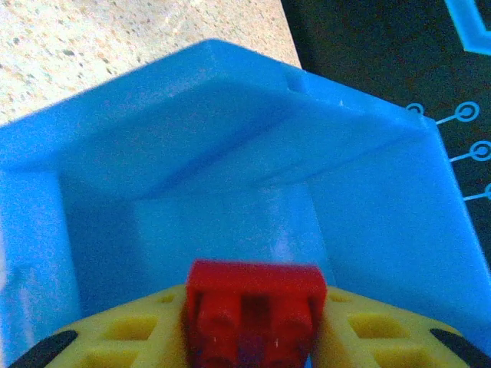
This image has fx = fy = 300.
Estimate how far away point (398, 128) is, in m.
0.165
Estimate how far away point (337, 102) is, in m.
0.106
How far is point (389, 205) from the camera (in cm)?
22.3
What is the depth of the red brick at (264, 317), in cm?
7.4
